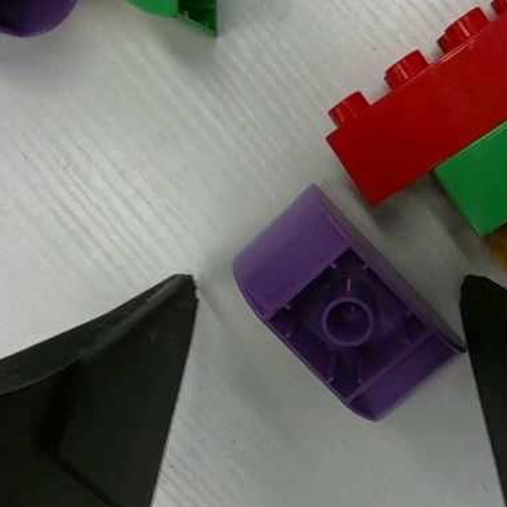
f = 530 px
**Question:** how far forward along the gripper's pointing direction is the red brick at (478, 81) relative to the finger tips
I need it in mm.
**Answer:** 12 mm or so.

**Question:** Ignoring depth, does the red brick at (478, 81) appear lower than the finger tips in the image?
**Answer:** No.

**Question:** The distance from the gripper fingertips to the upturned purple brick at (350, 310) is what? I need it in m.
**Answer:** approx 0.017 m

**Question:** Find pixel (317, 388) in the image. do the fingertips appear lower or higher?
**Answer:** In the image, the fingertips appear higher than pixel (317, 388).

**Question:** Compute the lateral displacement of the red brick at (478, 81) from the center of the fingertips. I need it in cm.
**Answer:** Something like 3.2 cm right.

